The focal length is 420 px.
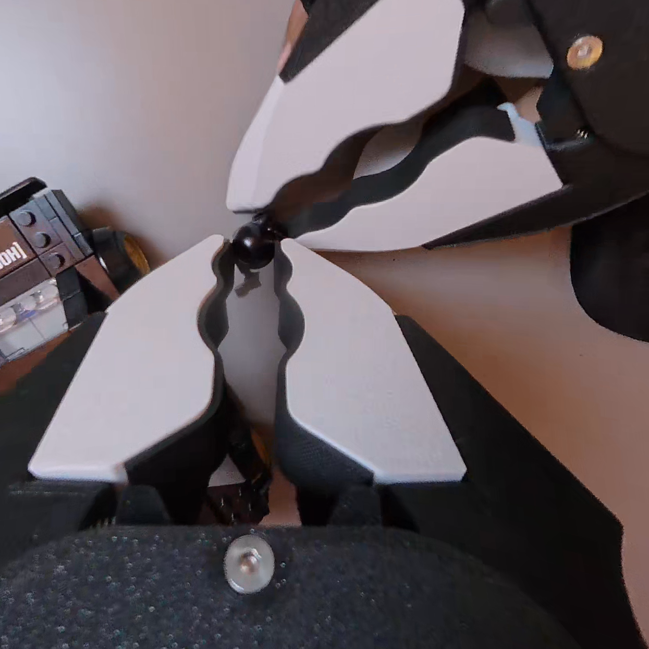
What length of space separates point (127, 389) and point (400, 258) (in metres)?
0.138

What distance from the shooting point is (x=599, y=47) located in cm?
8.7

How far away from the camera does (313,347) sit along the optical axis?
8.7cm

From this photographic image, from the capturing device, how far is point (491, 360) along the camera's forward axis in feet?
0.703

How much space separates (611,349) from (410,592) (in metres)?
0.215

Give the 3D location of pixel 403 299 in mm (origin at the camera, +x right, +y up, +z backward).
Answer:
(33, 13, -193)

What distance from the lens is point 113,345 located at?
79 millimetres

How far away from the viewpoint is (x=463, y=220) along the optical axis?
12.9 centimetres

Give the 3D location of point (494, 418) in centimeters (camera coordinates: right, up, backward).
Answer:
(2.8, -1.5, -8.0)

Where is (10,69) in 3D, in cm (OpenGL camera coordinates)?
(-11.2, 9.1, -12.3)

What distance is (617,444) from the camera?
24.9cm

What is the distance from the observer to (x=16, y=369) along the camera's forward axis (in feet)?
0.396

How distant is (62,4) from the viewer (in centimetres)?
12.1

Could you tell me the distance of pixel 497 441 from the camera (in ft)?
0.251
